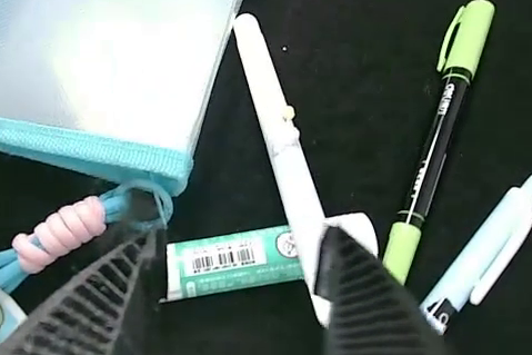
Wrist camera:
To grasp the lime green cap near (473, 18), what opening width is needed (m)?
0.016 meters
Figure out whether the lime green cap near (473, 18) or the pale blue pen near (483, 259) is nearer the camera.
the pale blue pen
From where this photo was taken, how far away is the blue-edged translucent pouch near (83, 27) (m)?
0.224 meters
